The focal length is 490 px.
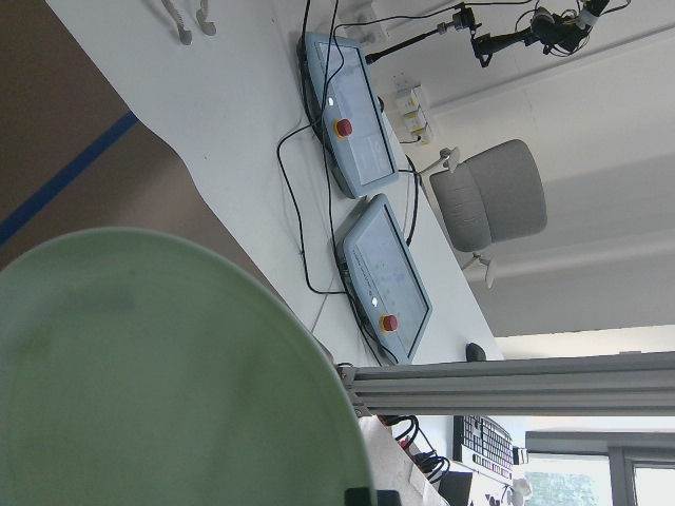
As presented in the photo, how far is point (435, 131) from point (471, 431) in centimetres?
165.4

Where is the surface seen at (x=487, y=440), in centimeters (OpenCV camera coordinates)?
(39.4, 48.6, 129.2)

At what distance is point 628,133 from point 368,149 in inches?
70.61

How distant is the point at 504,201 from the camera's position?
82.55 inches

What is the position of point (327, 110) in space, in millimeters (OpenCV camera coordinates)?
(-18, -250, 839)

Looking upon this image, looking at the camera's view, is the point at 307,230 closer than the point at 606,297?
Yes

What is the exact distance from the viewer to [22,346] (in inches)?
7.63

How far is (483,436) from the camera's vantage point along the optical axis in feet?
4.17

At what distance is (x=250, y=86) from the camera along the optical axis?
2.364 feet

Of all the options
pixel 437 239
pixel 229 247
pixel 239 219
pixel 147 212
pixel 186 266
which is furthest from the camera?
pixel 437 239

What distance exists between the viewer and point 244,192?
674 mm

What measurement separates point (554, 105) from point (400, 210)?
1.50 meters

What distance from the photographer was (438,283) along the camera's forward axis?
1.22 m

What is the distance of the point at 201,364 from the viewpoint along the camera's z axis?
0.21 meters

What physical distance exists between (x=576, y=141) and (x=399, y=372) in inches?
84.28

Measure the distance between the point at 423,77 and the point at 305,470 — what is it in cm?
231.9

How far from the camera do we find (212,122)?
2.109ft

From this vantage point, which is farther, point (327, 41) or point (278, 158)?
point (327, 41)

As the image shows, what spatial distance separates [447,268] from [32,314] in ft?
3.86

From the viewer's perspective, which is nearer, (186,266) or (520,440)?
(186,266)

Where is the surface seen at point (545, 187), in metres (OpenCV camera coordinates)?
(1.072, -0.356, 2.532)

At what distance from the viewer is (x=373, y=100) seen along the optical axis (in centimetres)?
100.3

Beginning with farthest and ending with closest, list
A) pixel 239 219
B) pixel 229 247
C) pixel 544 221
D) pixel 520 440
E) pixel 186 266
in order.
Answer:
pixel 544 221, pixel 520 440, pixel 239 219, pixel 229 247, pixel 186 266
